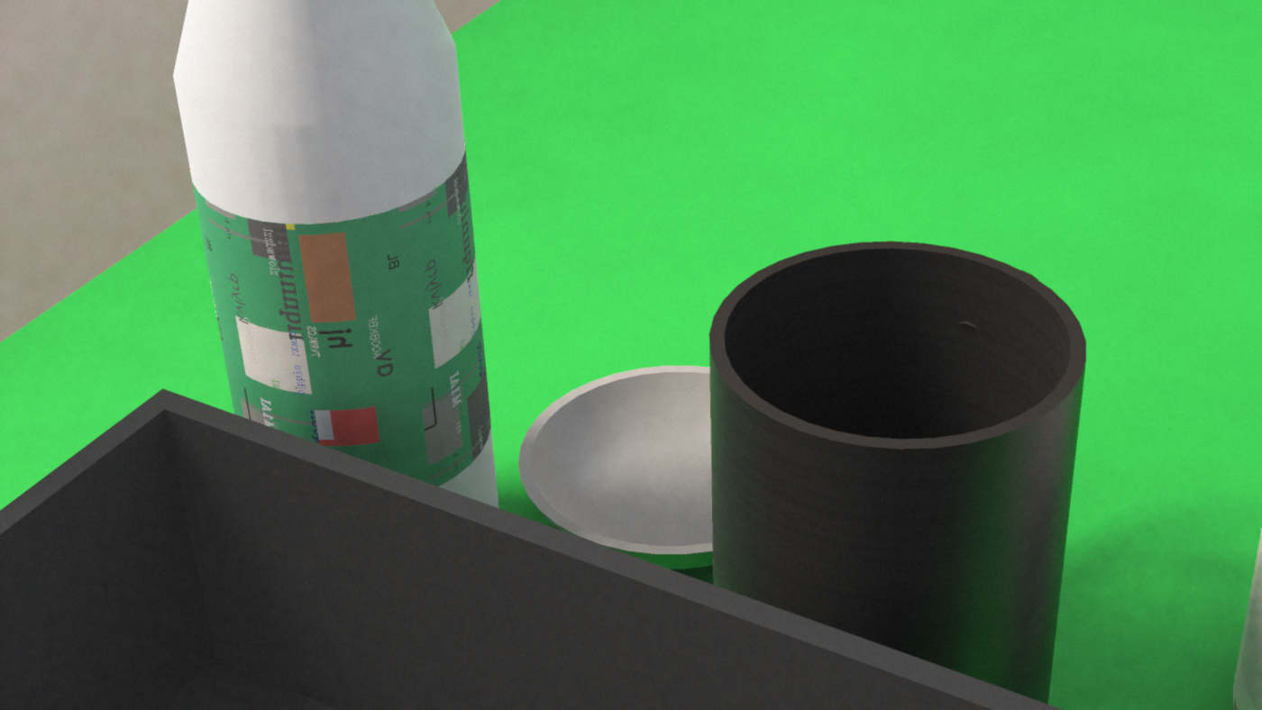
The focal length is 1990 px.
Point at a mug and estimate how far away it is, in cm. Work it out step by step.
Position in the image: (900, 508)
Endpoints: (711, 443), (1072, 483)
Apparent size = sqrt((1072 - 711)^2 + (483 - 443)^2) = 363 px
True size: about 7.1 cm
Distance = focal length * true size / apparent size = 1990 * 7.1 / 363 = 38.9 cm
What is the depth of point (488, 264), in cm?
61.9
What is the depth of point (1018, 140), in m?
0.673
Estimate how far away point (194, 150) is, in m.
0.419
